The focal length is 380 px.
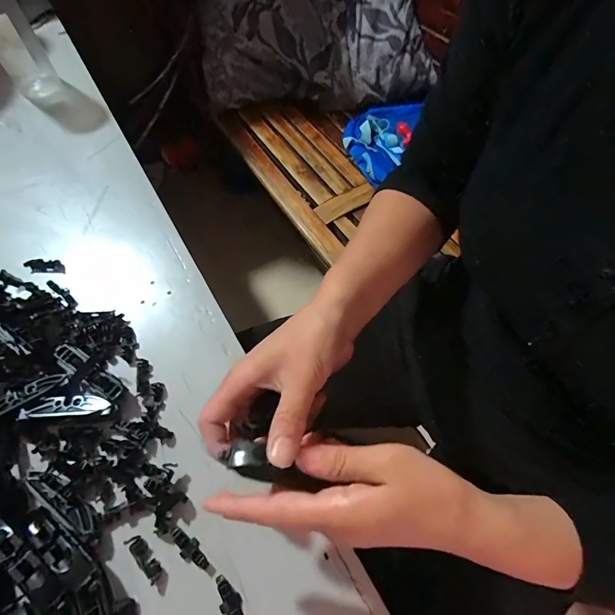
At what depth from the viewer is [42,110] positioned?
0.54 meters

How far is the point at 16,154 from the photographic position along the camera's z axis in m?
0.50

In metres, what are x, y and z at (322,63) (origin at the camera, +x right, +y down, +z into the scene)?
(0.036, -0.575, 0.906)

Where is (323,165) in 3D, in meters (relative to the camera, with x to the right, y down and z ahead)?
(0.034, -0.306, 0.829)

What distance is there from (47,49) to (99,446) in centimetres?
71.7

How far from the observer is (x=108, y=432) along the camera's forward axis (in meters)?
0.32

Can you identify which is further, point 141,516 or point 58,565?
point 141,516

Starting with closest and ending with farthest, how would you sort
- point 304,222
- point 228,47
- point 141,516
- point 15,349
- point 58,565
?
point 58,565, point 141,516, point 15,349, point 304,222, point 228,47

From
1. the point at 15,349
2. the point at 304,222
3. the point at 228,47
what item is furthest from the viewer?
the point at 228,47

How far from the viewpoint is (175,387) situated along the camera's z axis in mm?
337

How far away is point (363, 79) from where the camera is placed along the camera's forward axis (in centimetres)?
89.6

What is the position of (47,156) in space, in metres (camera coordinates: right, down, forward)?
(-0.341, -0.199, 0.505)

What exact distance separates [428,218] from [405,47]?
0.75m

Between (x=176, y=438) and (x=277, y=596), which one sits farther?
(x=176, y=438)

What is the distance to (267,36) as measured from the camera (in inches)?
34.23

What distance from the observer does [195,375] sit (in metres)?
0.34

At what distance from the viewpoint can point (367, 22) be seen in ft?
2.90

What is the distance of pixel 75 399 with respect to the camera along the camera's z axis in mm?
320

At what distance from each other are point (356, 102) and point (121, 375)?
819mm

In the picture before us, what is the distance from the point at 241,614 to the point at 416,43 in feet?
3.42

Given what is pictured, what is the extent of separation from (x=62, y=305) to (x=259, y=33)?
2.580 feet

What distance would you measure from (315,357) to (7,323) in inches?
12.17
